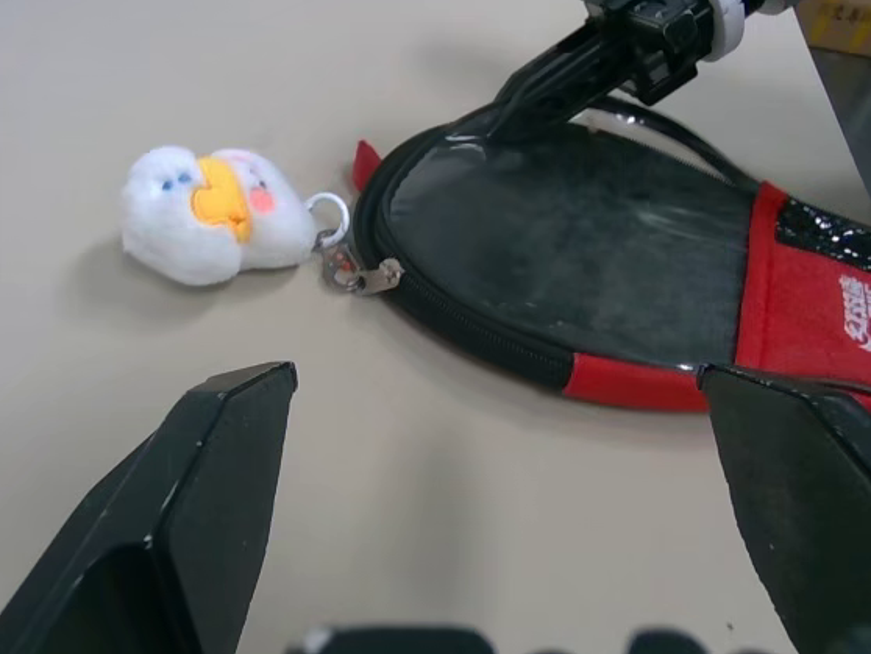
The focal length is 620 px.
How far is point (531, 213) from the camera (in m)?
0.251
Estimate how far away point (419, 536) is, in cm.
16.7
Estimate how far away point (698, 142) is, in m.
0.311
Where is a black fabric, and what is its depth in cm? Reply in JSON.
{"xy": [603, 248], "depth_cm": 24.0}
